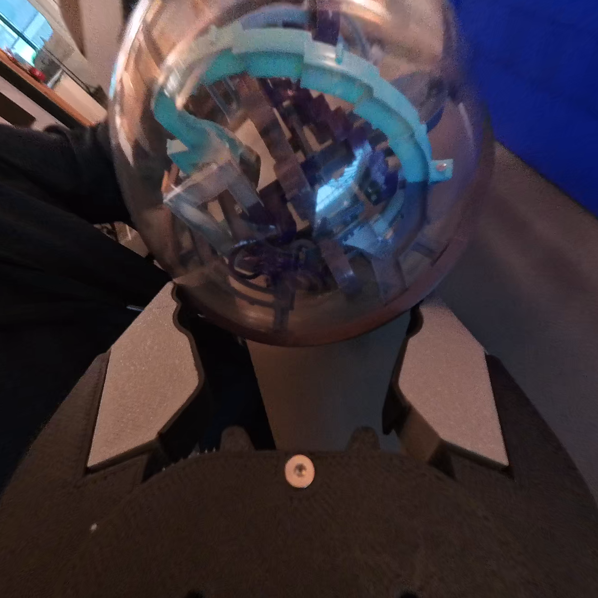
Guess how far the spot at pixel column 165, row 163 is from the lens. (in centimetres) around 8.3 cm
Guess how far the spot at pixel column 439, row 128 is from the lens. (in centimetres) around 7.5 cm
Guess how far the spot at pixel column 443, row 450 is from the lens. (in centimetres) around 5.8 cm
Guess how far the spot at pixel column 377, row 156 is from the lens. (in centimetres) around 7.5 cm
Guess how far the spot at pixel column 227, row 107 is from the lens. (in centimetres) around 7.3 cm
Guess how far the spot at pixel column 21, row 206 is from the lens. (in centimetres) around 25.2 cm
